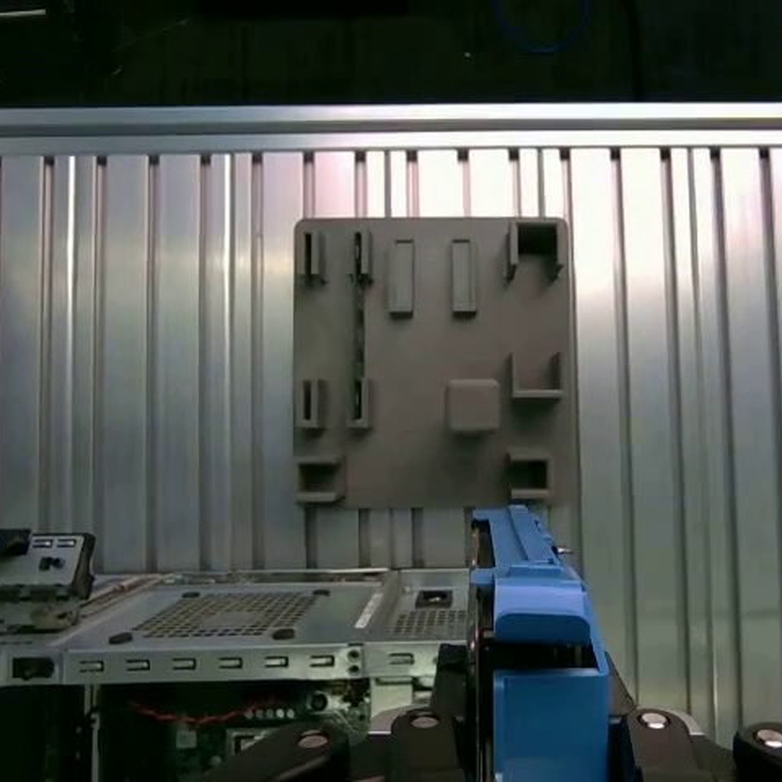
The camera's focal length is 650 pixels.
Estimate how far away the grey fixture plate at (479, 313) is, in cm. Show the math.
Physical size ≈ 21.4 cm
Opposite edges: (434, 219), (434, 505)
Size in pixels = 505 − 219 = 286 px
Distance from the camera = focal length × physical size ÷ size in pixels = 650 × 21.4 ÷ 286 = 48.6 cm
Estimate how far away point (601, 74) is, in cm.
134.6
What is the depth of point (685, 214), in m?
0.502
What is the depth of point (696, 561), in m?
0.489
